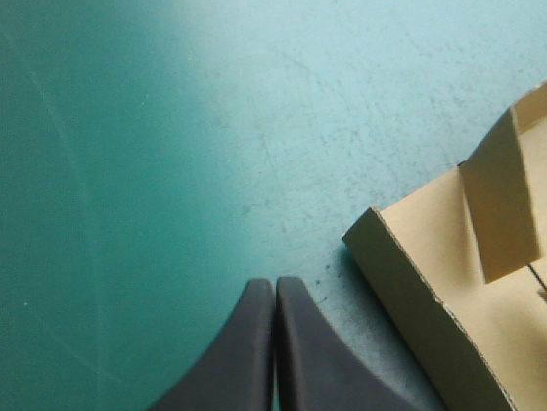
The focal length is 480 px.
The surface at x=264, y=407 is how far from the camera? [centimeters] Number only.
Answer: 7.2
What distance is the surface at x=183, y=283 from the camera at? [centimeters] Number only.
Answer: 35.2
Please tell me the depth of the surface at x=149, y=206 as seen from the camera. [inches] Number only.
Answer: 14.6
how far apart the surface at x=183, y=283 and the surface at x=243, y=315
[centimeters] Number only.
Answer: 26.4
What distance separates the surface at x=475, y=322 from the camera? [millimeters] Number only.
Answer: 321
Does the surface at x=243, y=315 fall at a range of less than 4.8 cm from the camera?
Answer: No.
